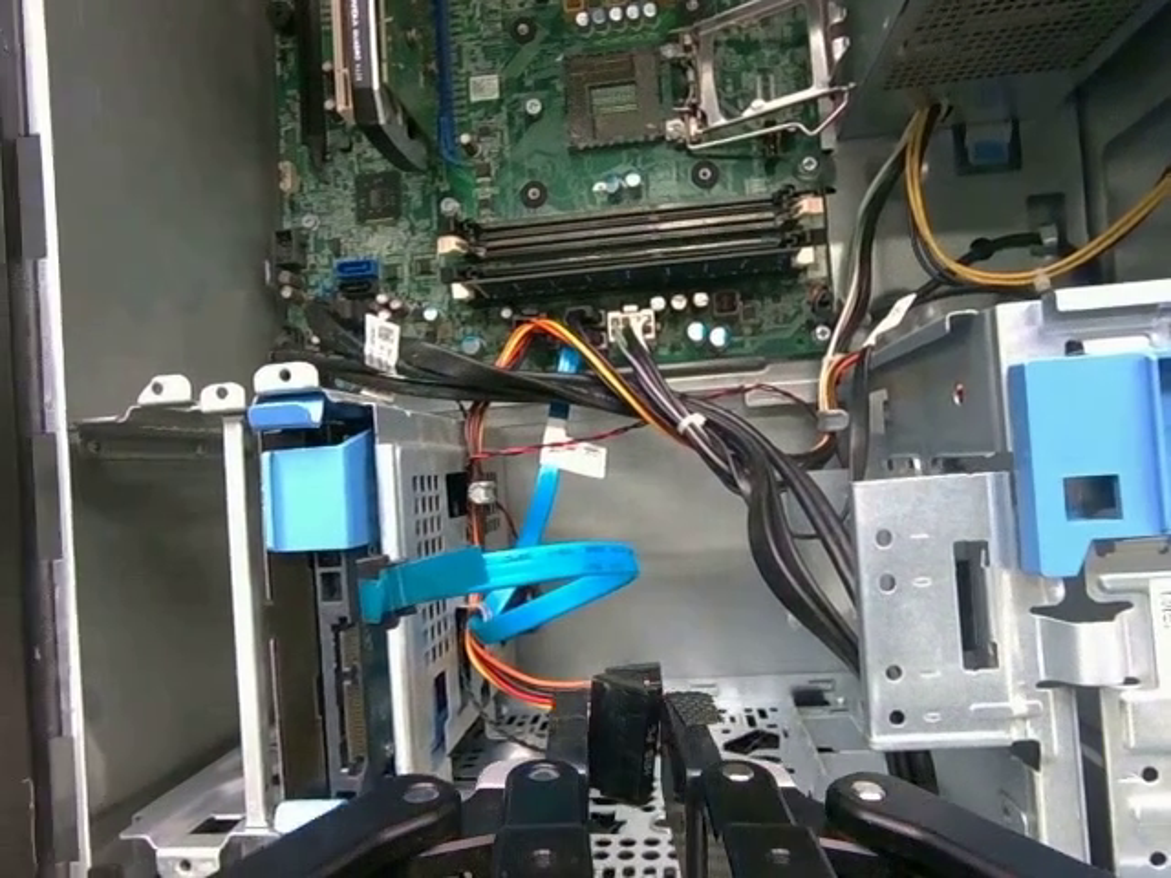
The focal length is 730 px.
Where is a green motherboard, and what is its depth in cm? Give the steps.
Location: (558, 200)
Edge pixels: (280, 182), (829, 182)
Apparent size = 829 − 280 = 549 px
Actual size ≈ 24.5 cm
Depth = focal length × actual size ÷ apparent size = 730 × 24.5 ÷ 549 = 32.6 cm
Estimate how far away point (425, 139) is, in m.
0.30
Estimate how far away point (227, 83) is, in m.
0.30
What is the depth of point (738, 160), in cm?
31.1
